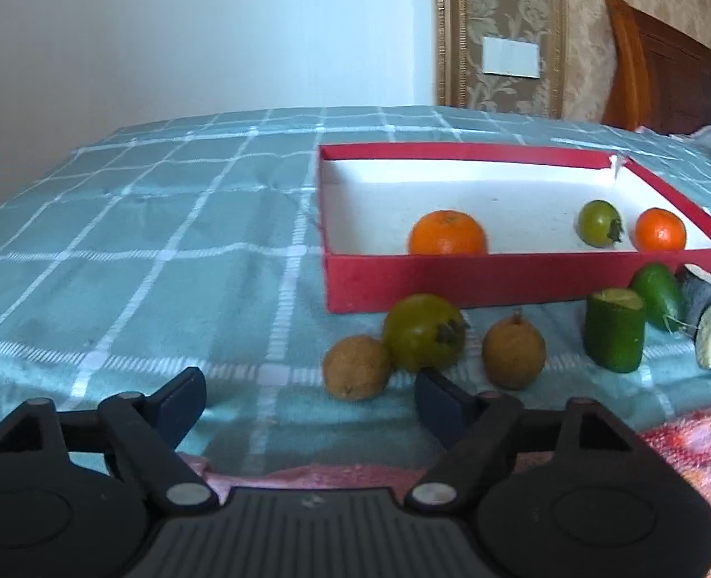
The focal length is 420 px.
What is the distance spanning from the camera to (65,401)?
149 millimetres

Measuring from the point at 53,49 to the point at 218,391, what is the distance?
0.92 metres

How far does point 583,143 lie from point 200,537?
655mm

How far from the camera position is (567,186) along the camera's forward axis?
0.36 metres

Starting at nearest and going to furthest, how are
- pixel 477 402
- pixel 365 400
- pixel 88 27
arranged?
pixel 477 402, pixel 365 400, pixel 88 27

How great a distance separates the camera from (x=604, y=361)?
0.566 feet

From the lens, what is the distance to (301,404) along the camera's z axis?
161 millimetres

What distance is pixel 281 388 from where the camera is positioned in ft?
0.55

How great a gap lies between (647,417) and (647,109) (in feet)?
4.09

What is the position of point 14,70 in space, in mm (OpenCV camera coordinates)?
(-738, -482, 595)

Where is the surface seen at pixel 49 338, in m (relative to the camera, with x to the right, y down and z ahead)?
(-0.165, 0.029, 0.183)

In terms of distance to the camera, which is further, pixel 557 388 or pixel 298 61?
pixel 298 61

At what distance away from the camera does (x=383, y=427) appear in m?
0.15

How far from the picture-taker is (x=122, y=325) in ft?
0.64

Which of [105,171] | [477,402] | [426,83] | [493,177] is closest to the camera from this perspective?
[477,402]

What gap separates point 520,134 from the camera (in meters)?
0.55

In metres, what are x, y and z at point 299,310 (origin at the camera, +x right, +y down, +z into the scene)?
(-0.028, 0.011, 0.213)

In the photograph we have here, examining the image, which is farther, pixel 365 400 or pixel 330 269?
pixel 330 269

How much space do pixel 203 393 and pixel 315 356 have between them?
6.0 cm

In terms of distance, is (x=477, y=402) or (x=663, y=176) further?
(x=663, y=176)

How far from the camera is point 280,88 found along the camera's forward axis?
83.2 cm

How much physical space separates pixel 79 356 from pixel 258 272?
0.11 meters

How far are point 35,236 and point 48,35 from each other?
2.284 ft
